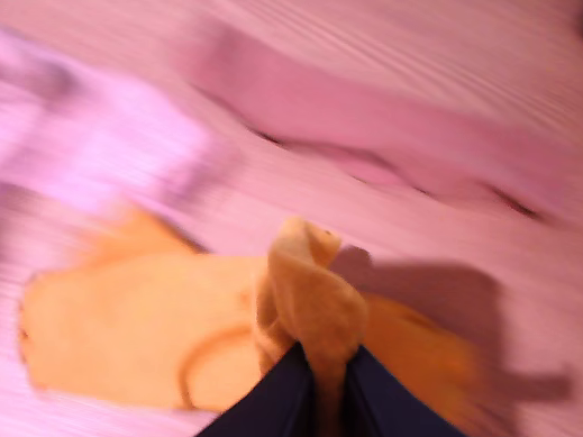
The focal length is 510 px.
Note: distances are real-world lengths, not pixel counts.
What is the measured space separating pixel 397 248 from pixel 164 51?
189mm

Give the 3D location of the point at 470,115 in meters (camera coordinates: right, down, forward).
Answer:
(0.119, -0.069, 0.336)

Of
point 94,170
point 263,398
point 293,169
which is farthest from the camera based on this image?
point 293,169

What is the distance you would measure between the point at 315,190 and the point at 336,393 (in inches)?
8.35

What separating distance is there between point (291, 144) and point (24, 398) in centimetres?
20.0

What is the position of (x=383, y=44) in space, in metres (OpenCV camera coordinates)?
(0.062, -0.117, 0.344)

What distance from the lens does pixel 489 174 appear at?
1.067ft

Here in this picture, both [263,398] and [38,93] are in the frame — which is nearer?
[263,398]

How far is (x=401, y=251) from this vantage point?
30.5 centimetres

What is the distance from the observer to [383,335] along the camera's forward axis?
262 millimetres

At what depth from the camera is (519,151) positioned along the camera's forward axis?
13.07 inches

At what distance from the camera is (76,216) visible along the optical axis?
0.957 ft

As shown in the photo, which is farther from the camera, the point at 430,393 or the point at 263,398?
the point at 430,393

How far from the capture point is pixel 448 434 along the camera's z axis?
8.0 cm

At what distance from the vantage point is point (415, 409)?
8.8cm

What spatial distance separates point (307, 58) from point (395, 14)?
0.073 meters

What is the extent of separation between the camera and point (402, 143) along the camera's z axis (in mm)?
325

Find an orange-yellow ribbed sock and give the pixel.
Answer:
(310,299)
